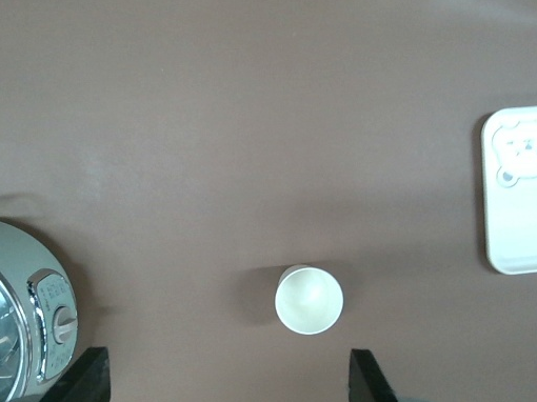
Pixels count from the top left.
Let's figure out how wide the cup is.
~7.7 cm.

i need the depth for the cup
~48.8 cm.

